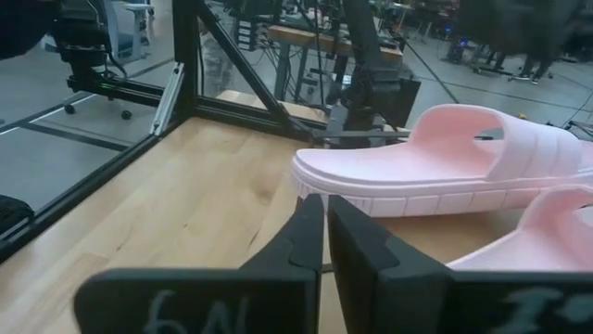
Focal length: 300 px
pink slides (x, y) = x=445, y=162
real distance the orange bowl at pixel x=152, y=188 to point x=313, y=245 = not in the image
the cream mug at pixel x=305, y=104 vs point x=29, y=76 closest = no cream mug visible
